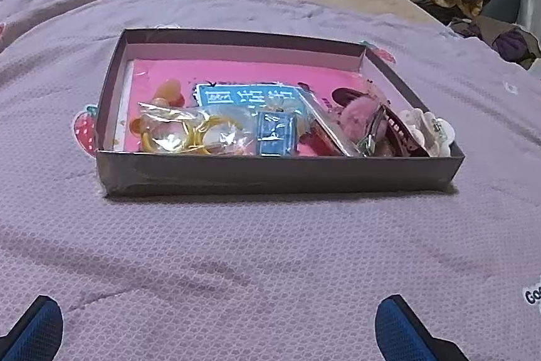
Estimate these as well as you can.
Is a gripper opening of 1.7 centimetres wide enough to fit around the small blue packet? no
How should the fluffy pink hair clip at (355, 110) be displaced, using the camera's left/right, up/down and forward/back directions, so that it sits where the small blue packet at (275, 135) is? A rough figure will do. 7 centimetres left, 3 centimetres down and 2 centimetres back
